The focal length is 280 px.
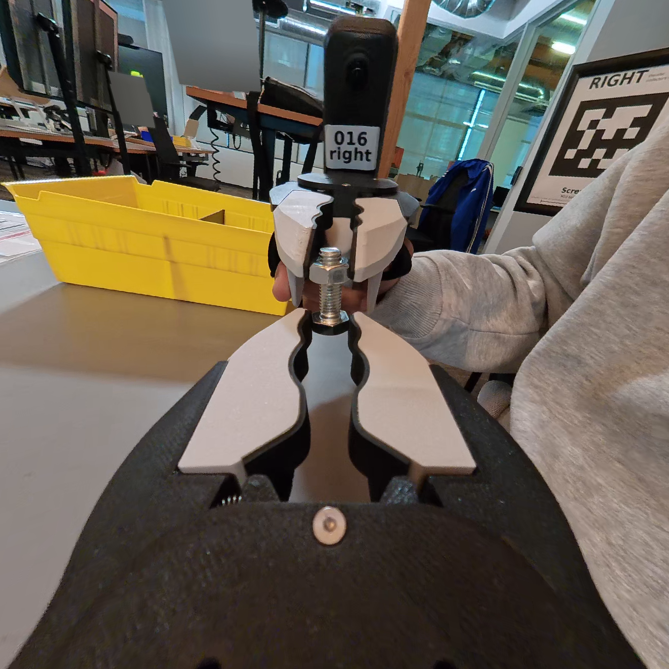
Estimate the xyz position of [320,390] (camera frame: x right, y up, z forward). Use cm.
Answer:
(-1.3, -5.2, 25.9)

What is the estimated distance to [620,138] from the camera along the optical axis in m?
0.60

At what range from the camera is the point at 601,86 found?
24.23 inches

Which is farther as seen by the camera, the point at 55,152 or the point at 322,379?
the point at 55,152

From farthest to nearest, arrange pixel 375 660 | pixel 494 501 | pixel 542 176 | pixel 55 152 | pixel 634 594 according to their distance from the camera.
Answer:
pixel 55 152 > pixel 542 176 > pixel 634 594 > pixel 494 501 > pixel 375 660

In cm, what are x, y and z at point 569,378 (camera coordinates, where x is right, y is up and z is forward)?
(18.3, -3.4, 21.9)

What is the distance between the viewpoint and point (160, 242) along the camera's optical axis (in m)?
0.30

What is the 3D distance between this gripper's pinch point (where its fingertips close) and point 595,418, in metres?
0.21

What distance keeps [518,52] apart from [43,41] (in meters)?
4.07

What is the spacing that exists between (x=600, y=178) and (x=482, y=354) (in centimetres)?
19.5

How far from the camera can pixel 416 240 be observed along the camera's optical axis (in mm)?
2013

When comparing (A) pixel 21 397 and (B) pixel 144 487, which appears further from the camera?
(A) pixel 21 397

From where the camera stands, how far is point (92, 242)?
0.30m

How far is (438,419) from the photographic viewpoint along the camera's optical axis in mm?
74

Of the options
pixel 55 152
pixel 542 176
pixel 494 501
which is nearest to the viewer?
pixel 494 501

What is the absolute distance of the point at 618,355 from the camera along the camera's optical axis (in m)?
0.20

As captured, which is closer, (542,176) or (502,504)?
(502,504)

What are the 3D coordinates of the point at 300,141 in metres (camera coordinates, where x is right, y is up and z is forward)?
(-0.248, 1.407, 2.048)

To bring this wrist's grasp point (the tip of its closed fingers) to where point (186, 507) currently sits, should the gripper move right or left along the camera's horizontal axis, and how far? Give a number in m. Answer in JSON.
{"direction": "left", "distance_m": 0.028}

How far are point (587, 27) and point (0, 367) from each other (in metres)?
3.52

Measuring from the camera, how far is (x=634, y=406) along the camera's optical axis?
183 millimetres

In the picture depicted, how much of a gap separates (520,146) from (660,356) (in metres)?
5.58

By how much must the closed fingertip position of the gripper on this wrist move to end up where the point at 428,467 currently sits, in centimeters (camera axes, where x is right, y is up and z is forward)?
(2.2, -3.9, -8.1)

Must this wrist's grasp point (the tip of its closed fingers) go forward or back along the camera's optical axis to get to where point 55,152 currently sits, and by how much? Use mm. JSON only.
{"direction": "forward", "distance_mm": 1740}

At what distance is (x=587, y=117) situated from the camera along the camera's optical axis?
641mm

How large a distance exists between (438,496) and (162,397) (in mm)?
225

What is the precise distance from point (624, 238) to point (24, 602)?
1.357 ft
